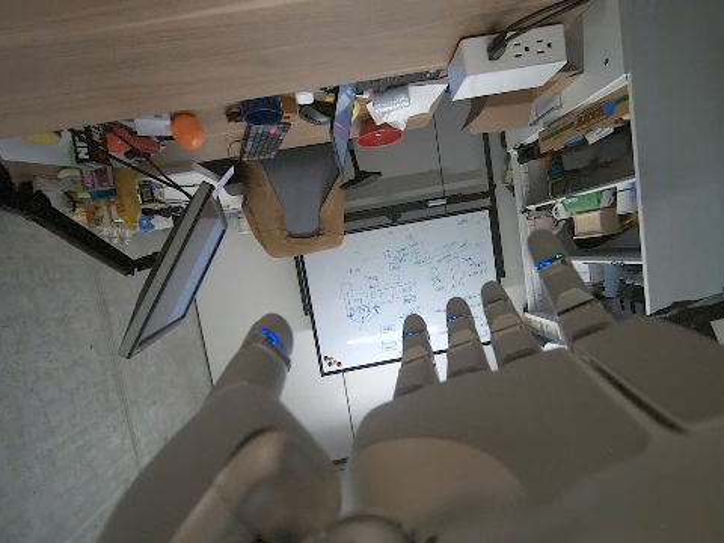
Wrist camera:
Depth difference? the point at column 489, row 195 vs. the point at column 305, row 39. Use meters.
Roughly 1.60 meters
I need to know which is nearer the camera, the point at column 382, row 284 or the point at column 23, row 308.
The point at column 23, row 308
Estimate how far from the lens the point at column 599, row 89 is. Use meters.
Roughly 1.27 meters
what's the real distance the point at column 23, row 308 to the point at column 599, row 89
Use meters.
Roughly 2.19 meters
Now determine: the point at column 489, row 47 or the point at column 344, row 346, which is farther from the camera?
The point at column 344, row 346
What's the length of the vector from the point at column 382, row 284 to the point at column 344, row 346 (meters)?
Roughly 0.43 meters
